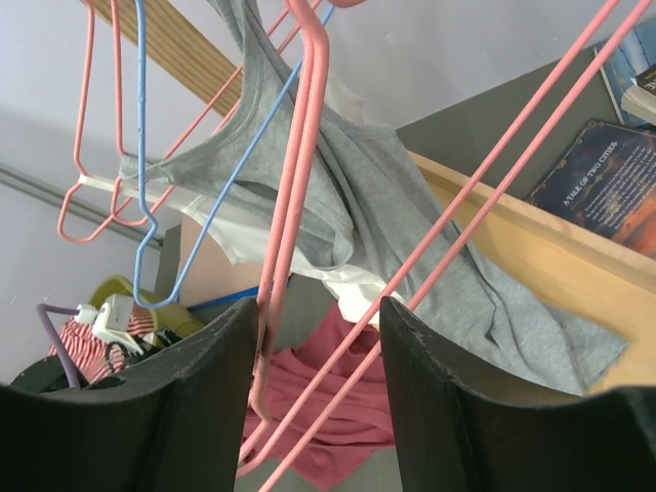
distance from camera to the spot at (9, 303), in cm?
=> 77.0 cm
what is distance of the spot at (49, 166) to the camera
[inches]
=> 31.9 in
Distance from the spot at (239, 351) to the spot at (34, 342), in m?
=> 0.892 m
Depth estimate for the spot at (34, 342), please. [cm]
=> 78.8 cm
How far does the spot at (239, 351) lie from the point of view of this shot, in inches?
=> 4.4 in
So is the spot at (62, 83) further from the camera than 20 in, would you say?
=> yep
